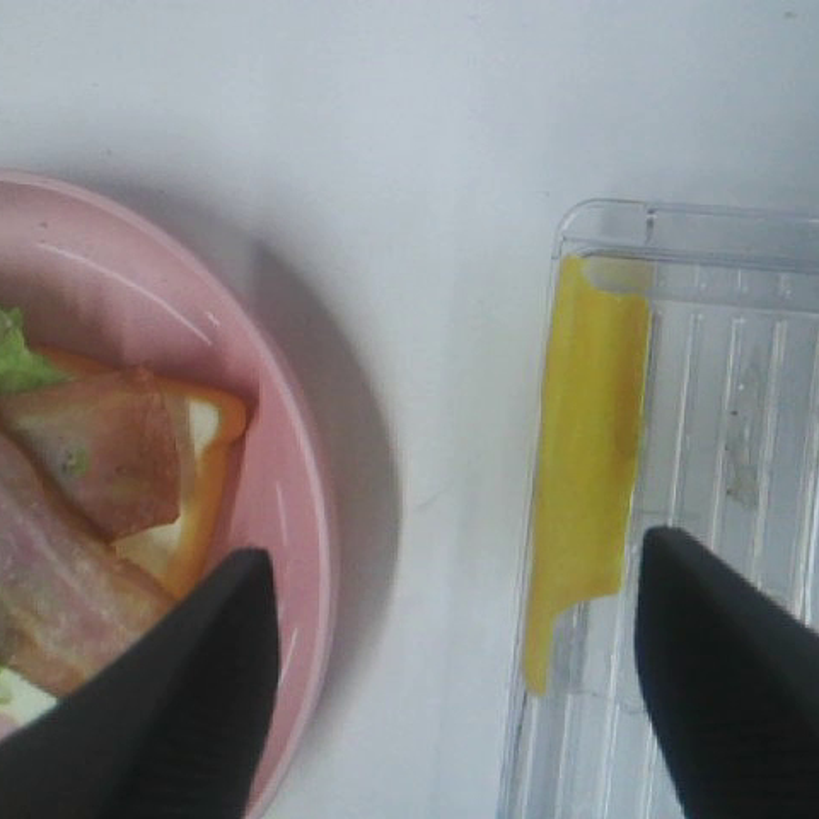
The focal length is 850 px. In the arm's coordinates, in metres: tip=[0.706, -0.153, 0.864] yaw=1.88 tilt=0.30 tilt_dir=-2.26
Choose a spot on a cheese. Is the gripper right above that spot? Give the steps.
Cheese: pixel (586, 442)
Going straight down, the gripper lands at: (503, 442)
Error right in the picture ≈ 0.023 m
Error up in the picture ≈ 0.005 m
Picture right, in the arm's axes = (cos(yaw), sin(yaw)) = (cos(1.88), sin(1.88)) = (-0.304, 0.953)
Picture up, in the arm's axes = (-sin(yaw), cos(yaw)) = (-0.953, -0.304)
Move = error right · picture right + error up · picture up = 0.023 · (-0.304, 0.953) + 0.005 · (-0.953, -0.304) = (-0.012, 0.020) m
Target = tip + move = (0.706, -0.153) + (-0.012, 0.020) = (0.694, -0.133) m
Length of the move = √((-0.012)² + 0.020²) = 0.023 m
Lined up (within 0.02 m)? 0.023 ≥ 0.02, so no
